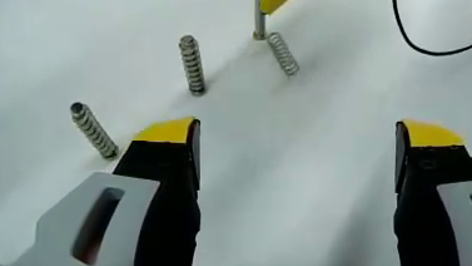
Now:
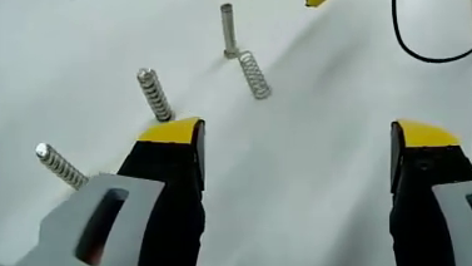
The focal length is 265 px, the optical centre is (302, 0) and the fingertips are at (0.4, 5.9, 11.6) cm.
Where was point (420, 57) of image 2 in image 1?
[428, 50]
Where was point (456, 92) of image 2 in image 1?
[460, 89]
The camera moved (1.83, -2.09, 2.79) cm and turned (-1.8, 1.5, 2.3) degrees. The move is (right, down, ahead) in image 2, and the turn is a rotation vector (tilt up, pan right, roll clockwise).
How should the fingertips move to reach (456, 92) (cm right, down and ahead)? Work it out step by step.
In image 1: (460, 89)
Lens distortion: too large to triangulate
Depth by eye ≈ 22.5 cm
Right of the camera ≈ 15.6 cm
Down from the camera ≈ 9.3 cm
From the fingertips = (right, down, depth) − fingertips = (15.6, 9.3, 22.5) − (0.4, 5.9, 11.6) = (15.2, 3.4, 10.9) cm
Would closing now pinch that exact spot? no
